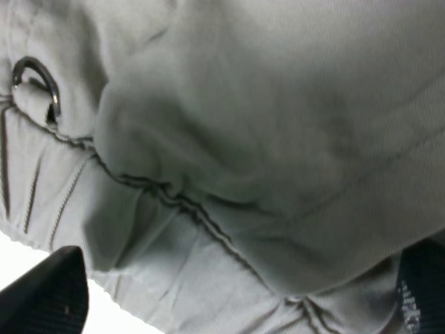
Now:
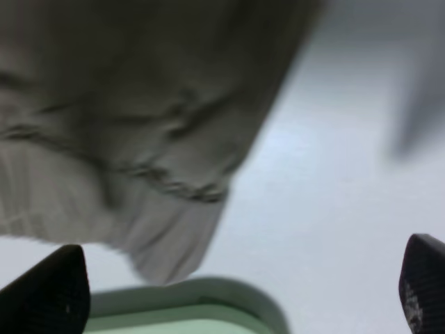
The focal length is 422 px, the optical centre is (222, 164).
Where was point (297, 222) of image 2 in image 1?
out of view
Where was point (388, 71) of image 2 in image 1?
out of view
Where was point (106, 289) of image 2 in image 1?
out of view
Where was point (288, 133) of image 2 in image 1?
out of view
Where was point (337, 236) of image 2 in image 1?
out of view
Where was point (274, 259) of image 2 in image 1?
out of view
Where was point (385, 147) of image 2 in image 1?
out of view
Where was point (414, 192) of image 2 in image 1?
out of view
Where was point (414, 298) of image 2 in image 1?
on the gripper
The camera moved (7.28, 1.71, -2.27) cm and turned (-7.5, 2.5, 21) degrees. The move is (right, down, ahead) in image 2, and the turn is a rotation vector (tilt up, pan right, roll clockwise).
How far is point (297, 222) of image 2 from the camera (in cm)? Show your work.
Same point in image 1: out of view, so can't triangulate
Depth by eye: about 16.9 cm
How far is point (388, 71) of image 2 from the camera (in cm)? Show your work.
Same point in image 1: out of view, so can't triangulate
Depth by eye: about 13.5 cm
